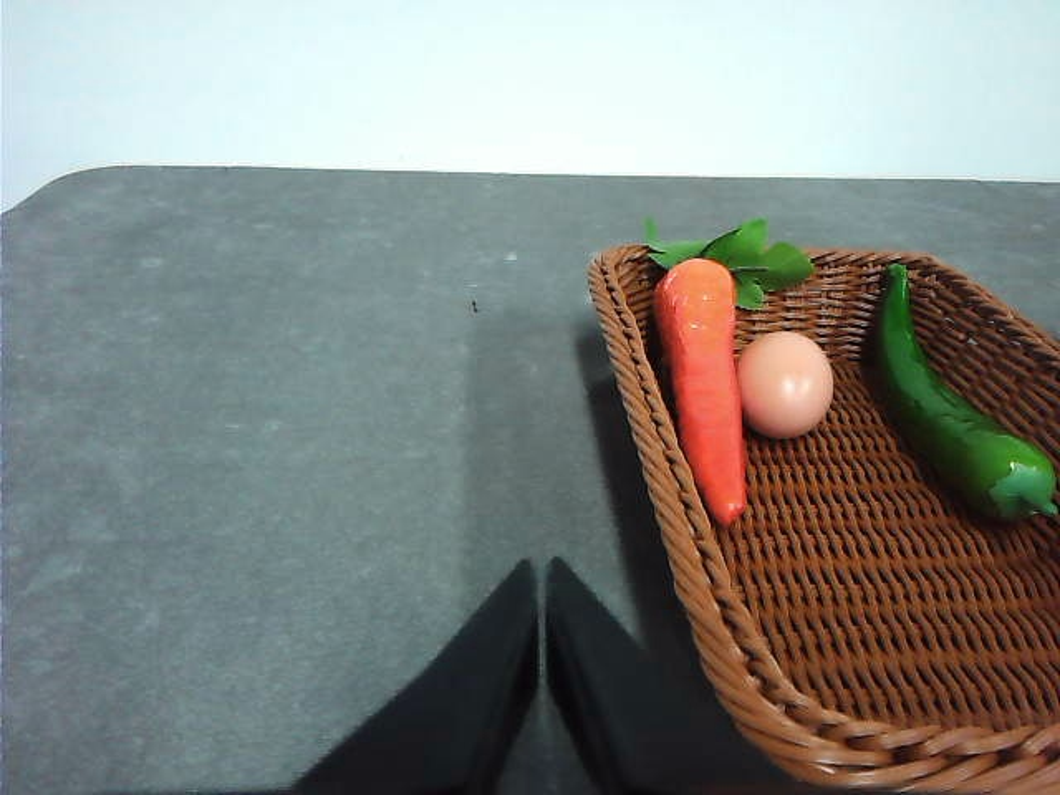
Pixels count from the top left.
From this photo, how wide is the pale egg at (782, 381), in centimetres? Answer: The pale egg at (782, 381): about 4.0 cm.
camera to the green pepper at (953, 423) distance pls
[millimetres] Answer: It's roughly 316 mm from the lens.
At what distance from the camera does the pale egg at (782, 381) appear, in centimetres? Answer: Approximately 32.7 cm.
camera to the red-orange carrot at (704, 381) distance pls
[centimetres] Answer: It's 32.2 cm away.
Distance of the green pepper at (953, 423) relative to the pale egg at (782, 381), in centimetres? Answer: The distance is about 7.0 cm.
